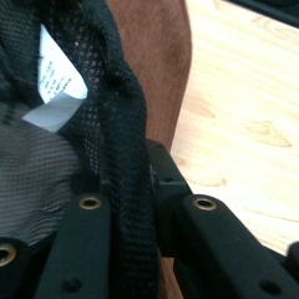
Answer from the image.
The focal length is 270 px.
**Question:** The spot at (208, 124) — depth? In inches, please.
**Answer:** 9 inches

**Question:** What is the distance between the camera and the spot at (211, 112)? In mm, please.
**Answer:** 245 millimeters

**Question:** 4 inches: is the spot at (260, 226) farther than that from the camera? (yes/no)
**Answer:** yes

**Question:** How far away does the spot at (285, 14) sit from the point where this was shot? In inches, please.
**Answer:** 65 inches

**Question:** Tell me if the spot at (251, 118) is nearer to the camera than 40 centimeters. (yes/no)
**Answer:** yes

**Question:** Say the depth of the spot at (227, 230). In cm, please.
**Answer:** 7 centimeters

